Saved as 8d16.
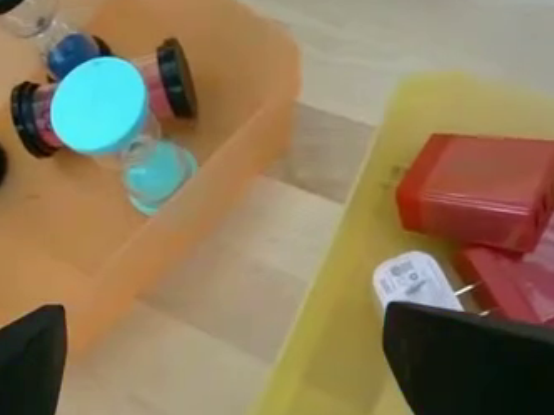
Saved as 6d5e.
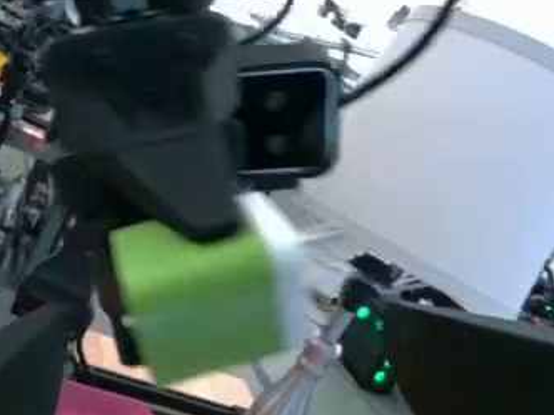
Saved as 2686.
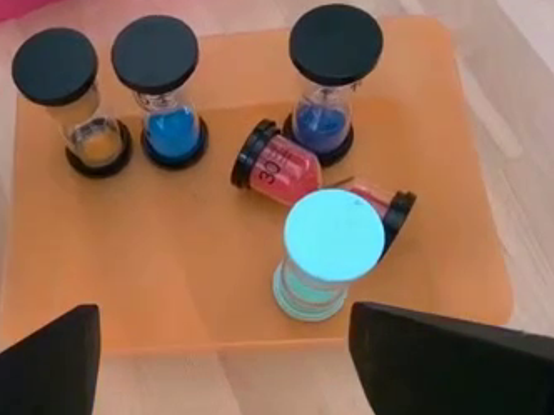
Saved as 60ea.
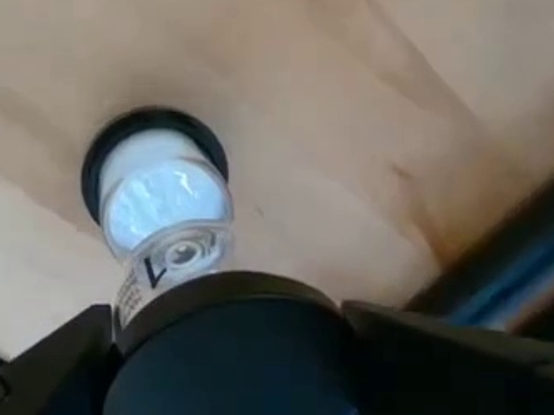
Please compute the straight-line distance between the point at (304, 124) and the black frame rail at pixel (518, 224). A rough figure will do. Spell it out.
ninety-three millimetres
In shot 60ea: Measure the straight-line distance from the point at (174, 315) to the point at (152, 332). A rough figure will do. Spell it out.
four millimetres
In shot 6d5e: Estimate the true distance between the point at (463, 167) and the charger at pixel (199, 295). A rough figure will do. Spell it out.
four hundred one millimetres
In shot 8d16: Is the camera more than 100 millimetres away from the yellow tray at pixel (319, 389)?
yes
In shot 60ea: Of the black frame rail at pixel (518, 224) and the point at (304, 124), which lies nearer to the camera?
the point at (304, 124)
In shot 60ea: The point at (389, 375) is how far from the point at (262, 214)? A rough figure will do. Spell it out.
one hundred nineteen millimetres
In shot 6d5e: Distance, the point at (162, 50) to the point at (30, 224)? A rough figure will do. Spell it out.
two thousand four hundred thirty-one millimetres
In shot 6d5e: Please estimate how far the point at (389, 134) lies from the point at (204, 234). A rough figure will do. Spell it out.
three hundred eighty-two millimetres
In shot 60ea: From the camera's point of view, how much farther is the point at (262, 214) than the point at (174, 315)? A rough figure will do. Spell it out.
one hundred twenty-five millimetres
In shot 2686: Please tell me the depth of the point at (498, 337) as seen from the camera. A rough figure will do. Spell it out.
eighty millimetres
